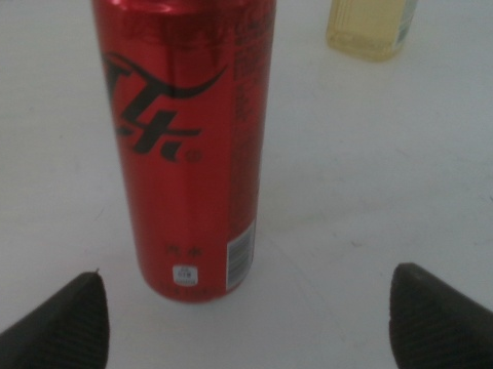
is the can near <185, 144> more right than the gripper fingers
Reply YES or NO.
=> NO
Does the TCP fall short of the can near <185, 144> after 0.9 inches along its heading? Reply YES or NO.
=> YES
